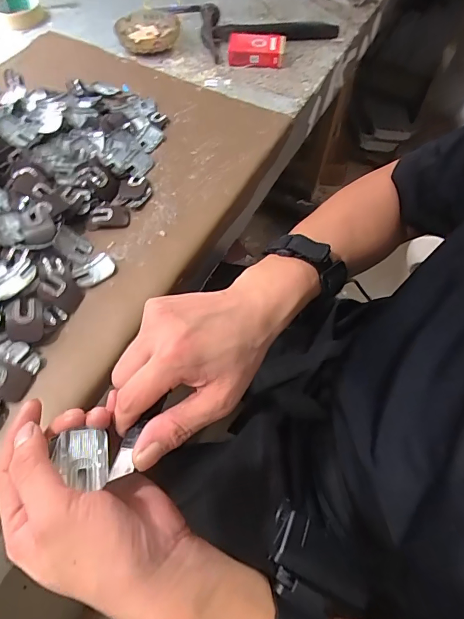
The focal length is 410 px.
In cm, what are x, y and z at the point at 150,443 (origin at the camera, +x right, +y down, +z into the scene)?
(-4.8, 7.7, 25.1)

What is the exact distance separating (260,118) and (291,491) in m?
0.471

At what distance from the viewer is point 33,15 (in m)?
0.692

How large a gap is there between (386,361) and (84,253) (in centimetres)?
31.7

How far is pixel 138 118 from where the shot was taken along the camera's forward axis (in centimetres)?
52.6

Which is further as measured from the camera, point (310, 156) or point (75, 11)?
point (310, 156)

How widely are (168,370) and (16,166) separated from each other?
1.090 ft

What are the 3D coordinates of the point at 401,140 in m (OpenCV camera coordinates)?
(0.640, -0.640, 1.483)

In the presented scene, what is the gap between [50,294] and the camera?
38.7cm

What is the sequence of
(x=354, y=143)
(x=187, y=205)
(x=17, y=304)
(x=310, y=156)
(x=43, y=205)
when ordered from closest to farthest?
(x=17, y=304) → (x=43, y=205) → (x=187, y=205) → (x=310, y=156) → (x=354, y=143)

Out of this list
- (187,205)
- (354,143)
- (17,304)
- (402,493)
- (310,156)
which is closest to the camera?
(402,493)

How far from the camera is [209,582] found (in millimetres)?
250

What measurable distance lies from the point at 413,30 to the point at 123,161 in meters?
1.161

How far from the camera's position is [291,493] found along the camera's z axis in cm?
47.0

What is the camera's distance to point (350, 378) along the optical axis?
0.397m

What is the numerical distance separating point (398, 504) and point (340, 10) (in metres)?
0.804

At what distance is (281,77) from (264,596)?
2.078 ft

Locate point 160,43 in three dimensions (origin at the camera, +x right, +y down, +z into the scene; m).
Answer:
(-0.115, -0.423, 0.604)

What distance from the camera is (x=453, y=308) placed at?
28.8cm

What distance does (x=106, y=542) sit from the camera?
0.750 ft

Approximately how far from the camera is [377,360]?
367 mm

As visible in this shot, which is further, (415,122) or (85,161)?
(415,122)

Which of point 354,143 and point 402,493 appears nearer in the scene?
point 402,493
